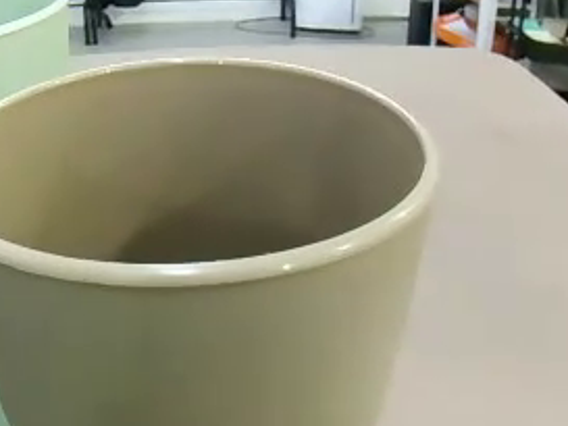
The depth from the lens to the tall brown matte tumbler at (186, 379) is 0.10 metres.
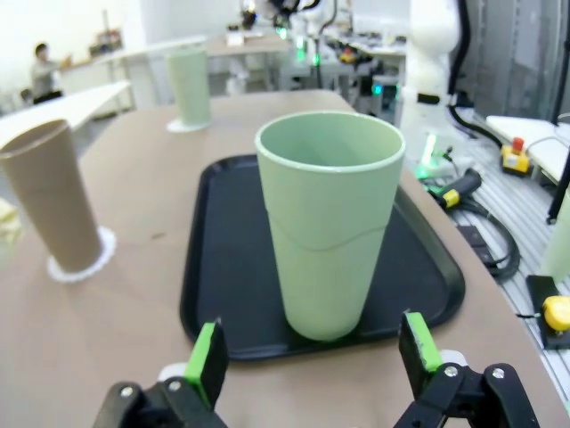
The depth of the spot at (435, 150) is 0.71 metres.
